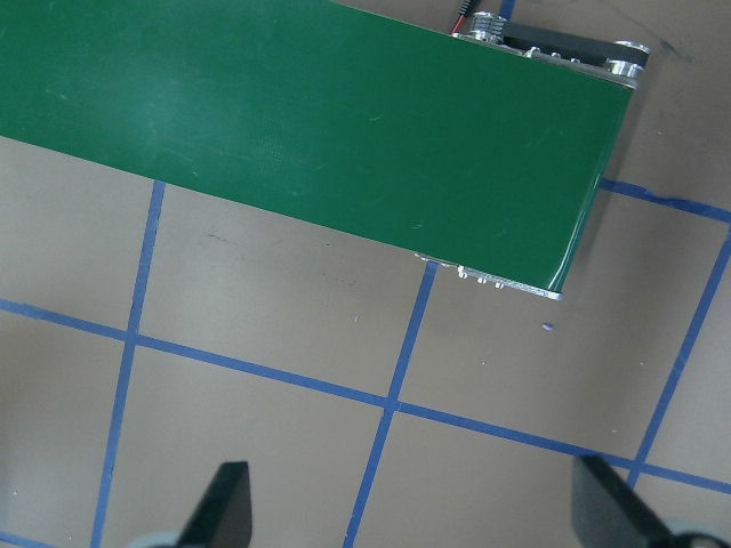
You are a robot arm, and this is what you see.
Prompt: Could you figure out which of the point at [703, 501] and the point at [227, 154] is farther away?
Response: The point at [703, 501]

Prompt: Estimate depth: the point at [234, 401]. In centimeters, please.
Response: 49.2 cm

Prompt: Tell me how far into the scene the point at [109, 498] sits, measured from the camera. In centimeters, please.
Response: 51.7 cm

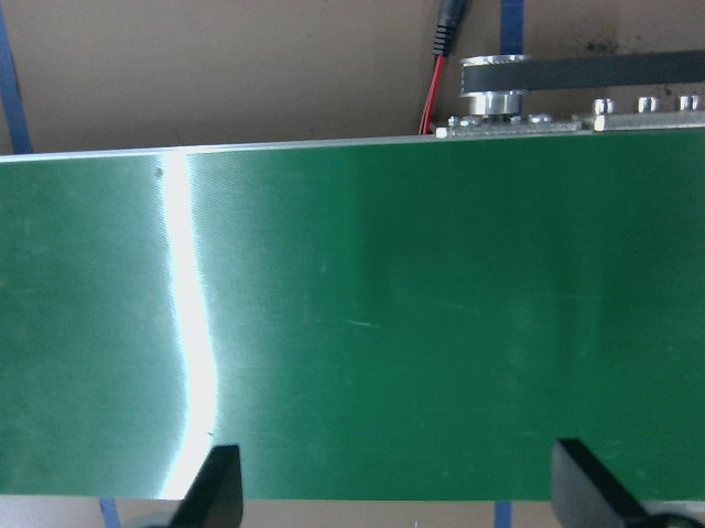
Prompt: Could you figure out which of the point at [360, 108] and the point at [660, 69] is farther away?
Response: The point at [360, 108]

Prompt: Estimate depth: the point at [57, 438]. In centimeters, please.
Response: 22.3 cm

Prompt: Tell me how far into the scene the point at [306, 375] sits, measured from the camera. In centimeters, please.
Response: 20.7 cm

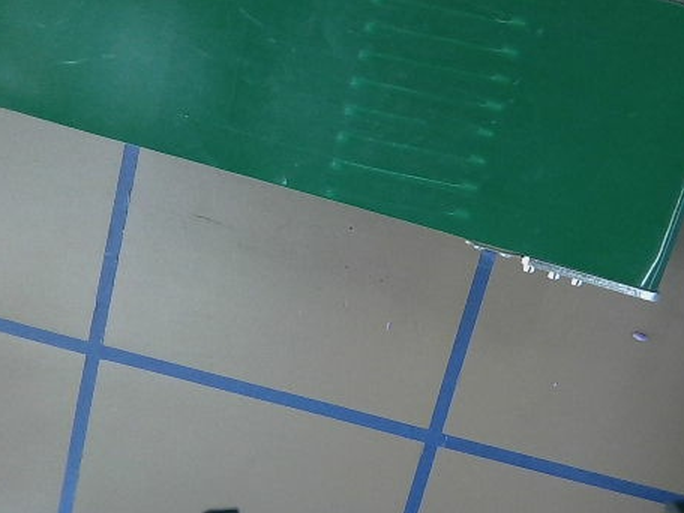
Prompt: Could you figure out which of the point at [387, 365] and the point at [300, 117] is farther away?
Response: The point at [387, 365]

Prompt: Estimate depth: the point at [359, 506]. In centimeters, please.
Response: 50.0 cm

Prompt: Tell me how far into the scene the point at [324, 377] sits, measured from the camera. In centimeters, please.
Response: 48.4 cm

